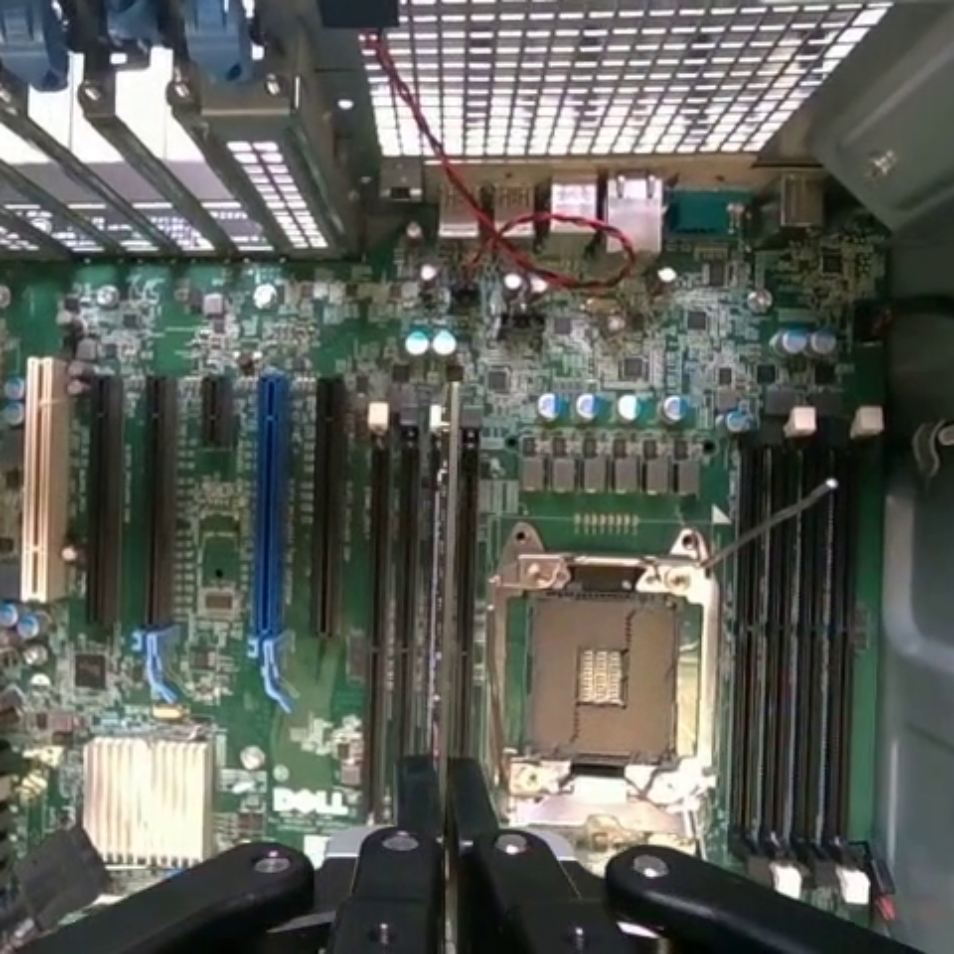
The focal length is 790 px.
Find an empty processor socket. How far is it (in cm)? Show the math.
Location: (601, 666)
Opposite edges: (600, 760), (605, 597)
Size in pixels = sqrt((605 - 600)^2 + (760 - 597)^2) = 163 px
Real size: about 5.6 cm
Distance = focal length * real size / size in pixels = 790 * 5.6 / 163 = 27.1 cm
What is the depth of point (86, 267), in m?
0.287
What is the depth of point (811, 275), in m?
0.264
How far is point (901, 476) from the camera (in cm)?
25.5
